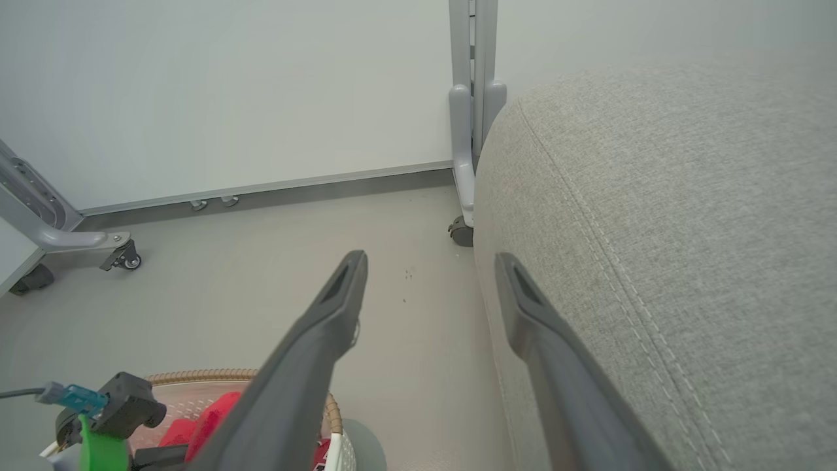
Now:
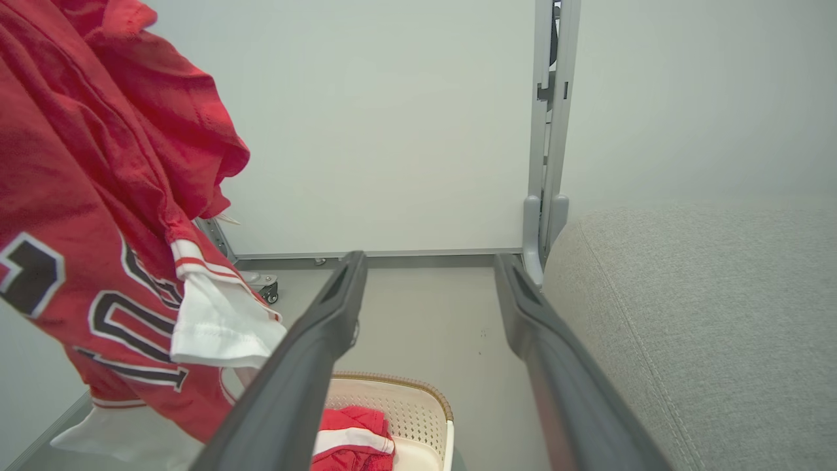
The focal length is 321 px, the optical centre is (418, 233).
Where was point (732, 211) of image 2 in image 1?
[755, 58]
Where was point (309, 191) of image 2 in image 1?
[145, 106]
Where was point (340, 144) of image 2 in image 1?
[165, 24]
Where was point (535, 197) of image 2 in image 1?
[463, 88]
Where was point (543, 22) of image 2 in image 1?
out of view
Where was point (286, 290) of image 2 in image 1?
[153, 249]
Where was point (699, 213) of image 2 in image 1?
[706, 64]
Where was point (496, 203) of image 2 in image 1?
[413, 100]
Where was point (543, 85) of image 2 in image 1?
out of view
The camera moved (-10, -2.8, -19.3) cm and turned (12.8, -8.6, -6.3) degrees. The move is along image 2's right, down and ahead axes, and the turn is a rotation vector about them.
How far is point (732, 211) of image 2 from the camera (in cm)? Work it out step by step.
Match in image 1: (755, 58)
Lens distortion: too large to triangulate
Depth ≈ 42.0 cm
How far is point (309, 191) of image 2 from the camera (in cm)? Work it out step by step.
Match in image 1: (145, 106)
Lens distortion: too large to triangulate
Depth ≈ 90.6 cm
